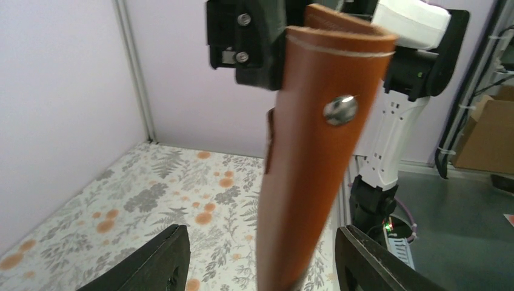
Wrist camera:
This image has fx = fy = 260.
**Question:** What three-part shift, in the hand's frame, reaches the leather seen at column 339, row 50?
A. right 2 cm, then up 7 cm, then back 1 cm
B. right 2 cm, then down 7 cm, then back 1 cm
**Answer:** A

